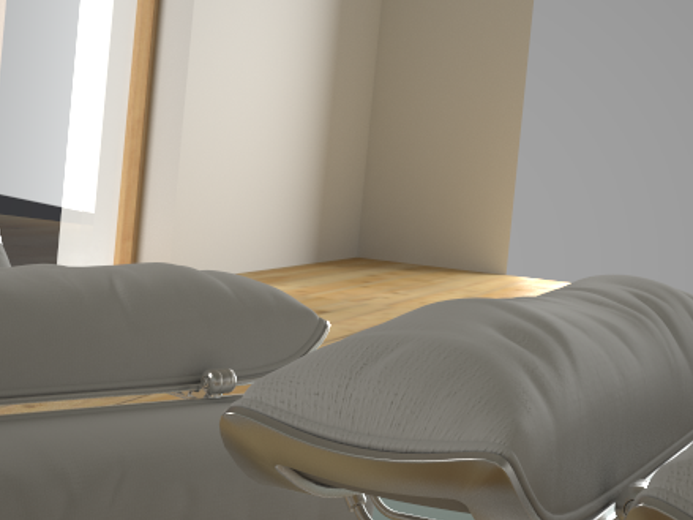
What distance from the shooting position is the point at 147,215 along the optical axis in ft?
15.8

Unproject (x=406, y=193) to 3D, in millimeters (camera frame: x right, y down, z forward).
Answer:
(289, -319, 6697)

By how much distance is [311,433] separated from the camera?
0.54 m

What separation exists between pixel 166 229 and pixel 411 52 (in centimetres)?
227

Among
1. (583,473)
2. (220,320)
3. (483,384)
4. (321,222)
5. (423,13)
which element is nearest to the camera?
(483,384)

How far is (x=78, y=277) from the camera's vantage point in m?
1.06

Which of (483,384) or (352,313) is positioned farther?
(352,313)

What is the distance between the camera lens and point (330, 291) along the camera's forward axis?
16.5 feet

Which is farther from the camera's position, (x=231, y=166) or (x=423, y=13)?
(x=423, y=13)

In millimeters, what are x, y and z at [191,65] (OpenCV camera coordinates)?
(-526, -661, 4758)

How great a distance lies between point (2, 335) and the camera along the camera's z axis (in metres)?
0.98

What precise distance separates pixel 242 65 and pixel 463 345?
469 cm

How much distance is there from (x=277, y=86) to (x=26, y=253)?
1647mm

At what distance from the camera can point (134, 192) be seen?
15.7 feet

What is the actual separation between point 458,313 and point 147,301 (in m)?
0.49

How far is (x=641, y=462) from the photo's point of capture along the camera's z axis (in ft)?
2.31

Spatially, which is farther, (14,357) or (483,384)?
(14,357)

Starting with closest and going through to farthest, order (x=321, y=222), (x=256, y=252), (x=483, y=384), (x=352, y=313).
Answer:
1. (x=483, y=384)
2. (x=352, y=313)
3. (x=256, y=252)
4. (x=321, y=222)

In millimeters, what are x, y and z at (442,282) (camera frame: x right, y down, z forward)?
(404, 92, 5852)

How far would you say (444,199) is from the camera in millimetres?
6637

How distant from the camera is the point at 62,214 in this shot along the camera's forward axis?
4355mm

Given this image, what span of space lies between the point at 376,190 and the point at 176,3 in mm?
2194

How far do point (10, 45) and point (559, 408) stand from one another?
11.8ft
